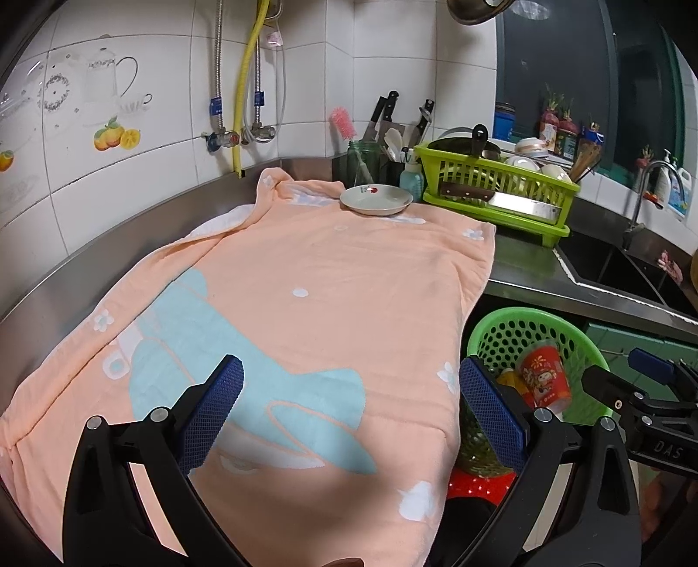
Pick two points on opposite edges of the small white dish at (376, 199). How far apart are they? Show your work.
Real span ≈ 17.8 cm
Opposite edges: (340, 197), (411, 202)
Apparent span = sqrt((411 - 340)^2 + (202 - 197)^2) = 71 px
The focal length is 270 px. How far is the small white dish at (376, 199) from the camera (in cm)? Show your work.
Depth = focal length * real span / apparent span = 270 * 17.8 / 71 = 67.7 cm
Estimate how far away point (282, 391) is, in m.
0.239
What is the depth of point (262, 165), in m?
0.651
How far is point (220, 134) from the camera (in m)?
0.464
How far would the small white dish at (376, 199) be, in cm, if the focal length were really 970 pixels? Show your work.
Depth = focal length * real span / apparent span = 970 * 17.8 / 71 = 243.2 cm
